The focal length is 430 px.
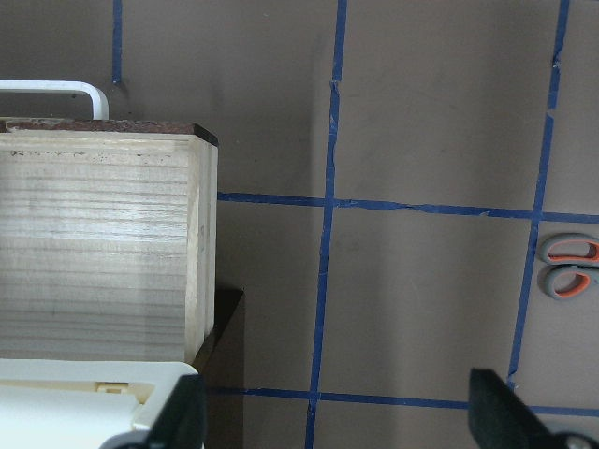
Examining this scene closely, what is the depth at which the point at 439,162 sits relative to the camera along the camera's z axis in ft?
1.596

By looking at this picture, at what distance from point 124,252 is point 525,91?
447mm

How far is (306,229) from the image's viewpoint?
0.501 metres

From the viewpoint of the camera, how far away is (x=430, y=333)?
0.518 m

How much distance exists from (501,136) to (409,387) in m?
0.316

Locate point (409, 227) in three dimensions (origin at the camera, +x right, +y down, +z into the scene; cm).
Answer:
(12.0, 0.7, 49.8)

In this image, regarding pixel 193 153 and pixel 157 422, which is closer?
pixel 157 422

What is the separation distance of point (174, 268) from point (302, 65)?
0.839 feet

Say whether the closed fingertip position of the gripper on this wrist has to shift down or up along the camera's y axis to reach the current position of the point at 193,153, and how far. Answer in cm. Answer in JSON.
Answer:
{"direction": "up", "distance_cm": 11.1}

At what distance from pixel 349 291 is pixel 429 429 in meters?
0.205

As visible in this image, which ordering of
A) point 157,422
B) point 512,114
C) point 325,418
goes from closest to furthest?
point 157,422, point 512,114, point 325,418

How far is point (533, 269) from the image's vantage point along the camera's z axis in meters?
0.504

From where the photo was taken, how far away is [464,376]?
52.5 cm

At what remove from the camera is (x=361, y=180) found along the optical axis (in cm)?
49.1

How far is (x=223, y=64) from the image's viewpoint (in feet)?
1.553

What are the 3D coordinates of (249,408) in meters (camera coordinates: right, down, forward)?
(-0.069, 0.232, 0.535)

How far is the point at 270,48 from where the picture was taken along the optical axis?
0.470 m

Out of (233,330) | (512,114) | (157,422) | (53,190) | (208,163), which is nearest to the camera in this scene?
(157,422)

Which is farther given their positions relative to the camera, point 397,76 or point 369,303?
point 369,303

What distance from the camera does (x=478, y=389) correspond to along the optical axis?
13.7 centimetres

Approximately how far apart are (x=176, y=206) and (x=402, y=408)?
0.369 m

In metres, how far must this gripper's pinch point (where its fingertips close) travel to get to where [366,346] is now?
0.378

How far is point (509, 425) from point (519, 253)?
431mm

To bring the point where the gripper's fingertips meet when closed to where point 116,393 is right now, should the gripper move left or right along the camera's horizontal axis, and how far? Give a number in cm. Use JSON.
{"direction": "left", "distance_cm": 12.8}

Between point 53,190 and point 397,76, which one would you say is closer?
point 53,190

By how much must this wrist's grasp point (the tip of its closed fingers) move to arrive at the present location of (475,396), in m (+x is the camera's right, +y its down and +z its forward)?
(0.044, -0.004, -0.020)

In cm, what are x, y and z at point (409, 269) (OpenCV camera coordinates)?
(12.2, 5.7, 50.6)
